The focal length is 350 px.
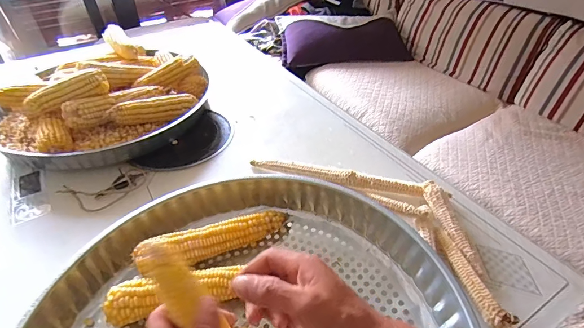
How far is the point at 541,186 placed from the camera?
949 mm

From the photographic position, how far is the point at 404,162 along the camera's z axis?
0.68 metres

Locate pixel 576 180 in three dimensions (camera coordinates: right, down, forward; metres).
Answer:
(0.772, 0.044, 0.943)

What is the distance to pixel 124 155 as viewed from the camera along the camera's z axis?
2.208ft

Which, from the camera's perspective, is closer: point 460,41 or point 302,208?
point 302,208

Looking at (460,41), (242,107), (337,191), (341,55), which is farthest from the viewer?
(341,55)

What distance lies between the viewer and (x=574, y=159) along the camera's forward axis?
3.258 feet

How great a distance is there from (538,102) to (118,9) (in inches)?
80.05

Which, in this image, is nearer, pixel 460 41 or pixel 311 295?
pixel 311 295

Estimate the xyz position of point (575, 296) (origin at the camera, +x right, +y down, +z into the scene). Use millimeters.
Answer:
(364, 170, 446)

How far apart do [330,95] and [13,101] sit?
1.01m

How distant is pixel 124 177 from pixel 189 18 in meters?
1.66

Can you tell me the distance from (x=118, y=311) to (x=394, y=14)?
5.299 feet

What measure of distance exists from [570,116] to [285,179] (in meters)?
1.05

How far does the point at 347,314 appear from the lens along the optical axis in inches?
11.35

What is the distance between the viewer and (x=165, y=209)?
54.1 cm

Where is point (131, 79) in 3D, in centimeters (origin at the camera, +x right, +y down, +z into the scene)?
(-35.9, -18.9, 80.5)

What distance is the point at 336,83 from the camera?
1.44 metres

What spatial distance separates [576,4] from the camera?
117.0 cm

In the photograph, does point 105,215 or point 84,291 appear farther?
point 105,215

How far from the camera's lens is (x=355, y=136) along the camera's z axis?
0.75 metres

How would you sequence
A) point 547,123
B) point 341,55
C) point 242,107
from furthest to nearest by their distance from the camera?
point 341,55, point 547,123, point 242,107

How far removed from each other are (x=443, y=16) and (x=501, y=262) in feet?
3.94
